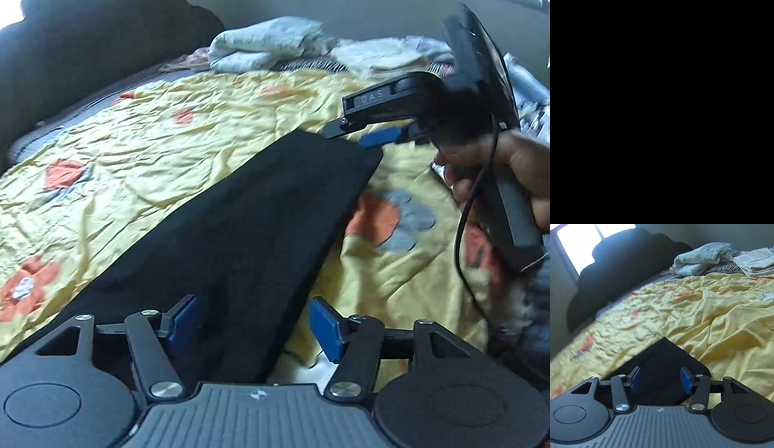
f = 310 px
distance from the dark scalloped headboard seen at (70, 62) to the surface at (92, 225)?
132.0 centimeters
Could you estimate how far the dark scalloped headboard seen at (70, 62) is from the camera?
106.1 centimeters
Give me the depth of the surface at (104, 77).
125.1 centimeters
What's the depth of the surface at (0, 227) in this frame?
34.7 centimeters
